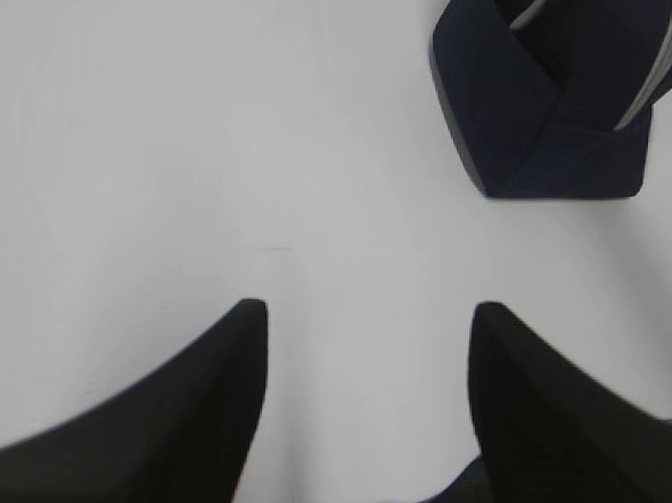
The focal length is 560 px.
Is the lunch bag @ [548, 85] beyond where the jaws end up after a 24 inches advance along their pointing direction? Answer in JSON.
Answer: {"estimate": false}
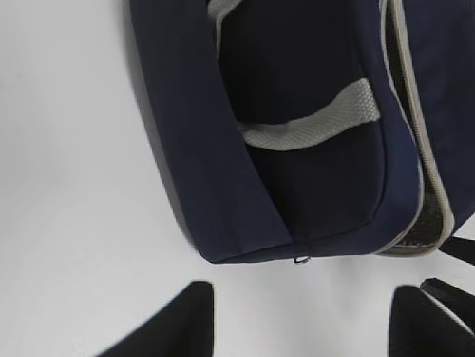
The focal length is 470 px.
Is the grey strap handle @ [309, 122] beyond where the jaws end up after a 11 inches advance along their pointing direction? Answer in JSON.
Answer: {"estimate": false}
